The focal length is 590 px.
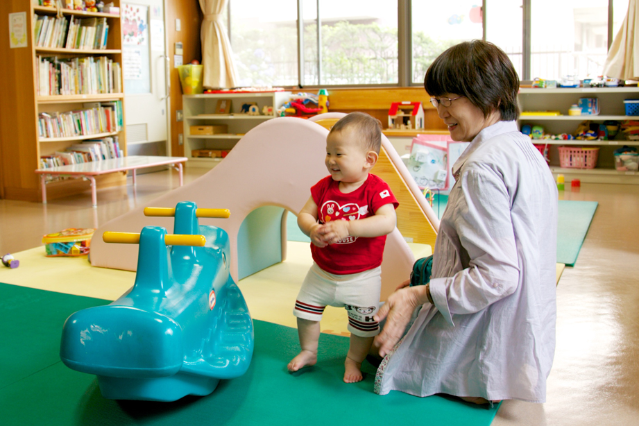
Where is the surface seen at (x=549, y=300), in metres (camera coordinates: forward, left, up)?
(1.54, -0.60, -0.23)

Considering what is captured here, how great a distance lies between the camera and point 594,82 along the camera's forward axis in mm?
5823

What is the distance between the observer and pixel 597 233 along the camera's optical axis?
374 centimetres

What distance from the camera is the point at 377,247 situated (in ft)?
5.80

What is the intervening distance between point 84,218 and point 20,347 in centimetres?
254

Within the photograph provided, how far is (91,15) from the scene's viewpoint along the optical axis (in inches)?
224

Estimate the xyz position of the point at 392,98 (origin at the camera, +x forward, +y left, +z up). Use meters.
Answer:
(6.67, -0.82, 1.29)

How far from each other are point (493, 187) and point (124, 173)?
5.32 metres

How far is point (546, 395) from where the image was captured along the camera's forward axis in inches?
64.3

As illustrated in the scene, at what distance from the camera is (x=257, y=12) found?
7.68m

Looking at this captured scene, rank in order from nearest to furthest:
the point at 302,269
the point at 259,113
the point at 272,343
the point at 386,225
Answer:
1. the point at 386,225
2. the point at 272,343
3. the point at 302,269
4. the point at 259,113

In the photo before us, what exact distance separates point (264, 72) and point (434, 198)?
11.4ft

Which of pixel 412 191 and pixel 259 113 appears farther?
pixel 259 113

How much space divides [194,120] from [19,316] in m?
5.68

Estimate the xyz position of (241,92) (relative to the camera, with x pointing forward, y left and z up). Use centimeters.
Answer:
(726, 95, 147)

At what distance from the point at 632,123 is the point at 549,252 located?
5.02 meters

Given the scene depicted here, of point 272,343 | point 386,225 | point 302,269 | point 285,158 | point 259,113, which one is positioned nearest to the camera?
point 386,225

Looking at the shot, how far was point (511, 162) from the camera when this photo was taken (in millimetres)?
1442

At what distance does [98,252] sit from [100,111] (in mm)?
3275

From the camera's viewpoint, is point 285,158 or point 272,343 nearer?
point 272,343

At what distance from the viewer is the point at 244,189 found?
8.21 ft

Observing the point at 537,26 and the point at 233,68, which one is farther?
the point at 233,68

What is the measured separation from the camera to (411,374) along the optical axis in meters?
1.64
